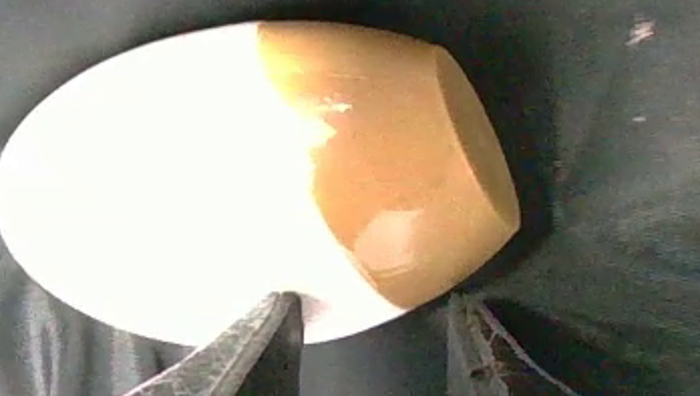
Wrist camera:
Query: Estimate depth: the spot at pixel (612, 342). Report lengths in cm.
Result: 14.2
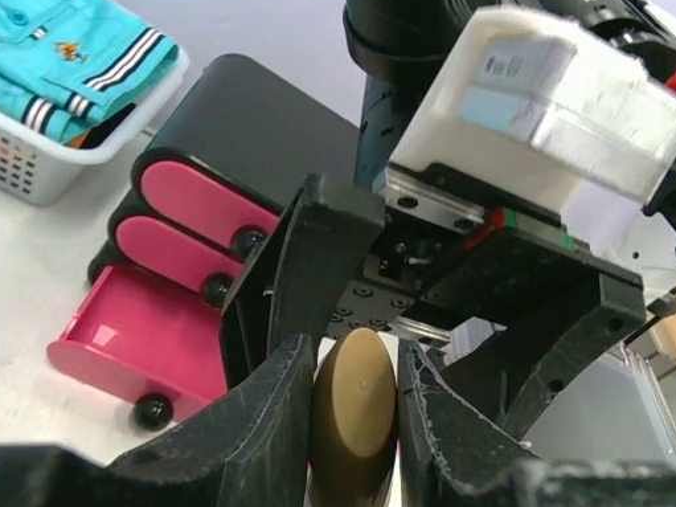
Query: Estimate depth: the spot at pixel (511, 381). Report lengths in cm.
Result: 20.0
